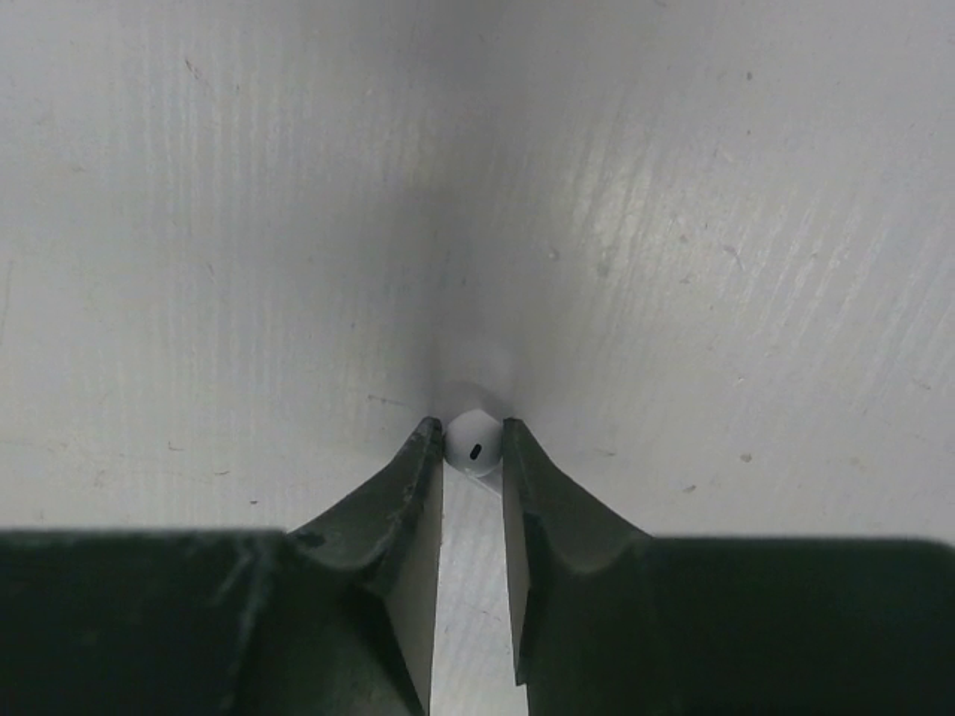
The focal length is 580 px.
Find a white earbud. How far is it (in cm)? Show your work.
Pixel: (475, 436)
Edge pixels: (473, 409), (473, 478)
Size in pixels = 478 - 409 = 69 px
Real size ~ 1.8 cm
Depth = focal length * real size / size in pixels = 580 * 1.8 / 69 = 15.1 cm
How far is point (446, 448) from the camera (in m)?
0.150
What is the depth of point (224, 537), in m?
0.034
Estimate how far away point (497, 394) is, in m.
0.148
